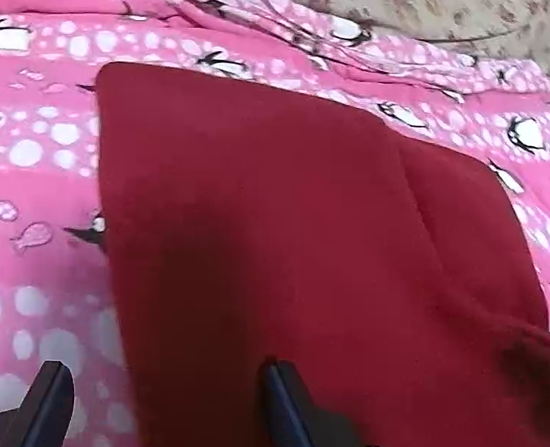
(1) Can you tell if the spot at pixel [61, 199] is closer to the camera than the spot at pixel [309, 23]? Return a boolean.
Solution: true
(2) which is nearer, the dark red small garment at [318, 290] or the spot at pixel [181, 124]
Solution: the dark red small garment at [318, 290]
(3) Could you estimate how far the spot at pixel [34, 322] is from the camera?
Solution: 16.4 centimetres
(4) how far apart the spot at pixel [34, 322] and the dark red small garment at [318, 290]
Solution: 11.3 centimetres
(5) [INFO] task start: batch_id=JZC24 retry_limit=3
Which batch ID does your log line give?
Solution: JZC24
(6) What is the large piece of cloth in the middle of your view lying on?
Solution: It is lying on pink fabric with a penguin print.
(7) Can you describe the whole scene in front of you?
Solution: A dark red piece of cloth, which looks folded, fills much of the view. It lies on pink fabric printed with penguins, fish and pale dots, with a beige patterned surface at the top right. The dark fingers of my gripper show at the bottom edge.
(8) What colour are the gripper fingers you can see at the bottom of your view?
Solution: They are dark, close to black with a bluish tint.
